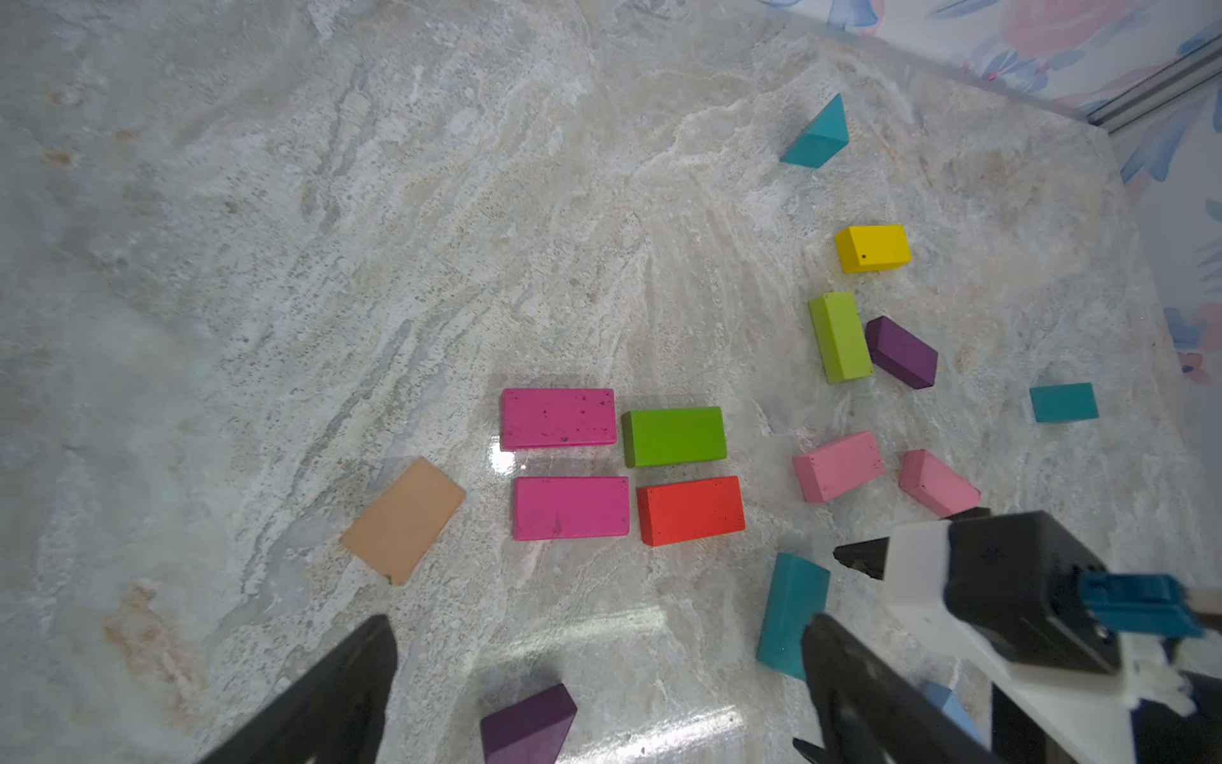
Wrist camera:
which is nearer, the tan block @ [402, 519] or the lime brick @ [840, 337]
tan block

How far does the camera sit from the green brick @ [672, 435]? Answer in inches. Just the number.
9.6

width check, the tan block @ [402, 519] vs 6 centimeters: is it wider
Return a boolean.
false

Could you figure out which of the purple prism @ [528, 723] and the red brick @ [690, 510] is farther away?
red brick

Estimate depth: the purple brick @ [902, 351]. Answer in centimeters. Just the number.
32.2

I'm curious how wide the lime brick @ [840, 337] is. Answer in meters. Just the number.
0.034

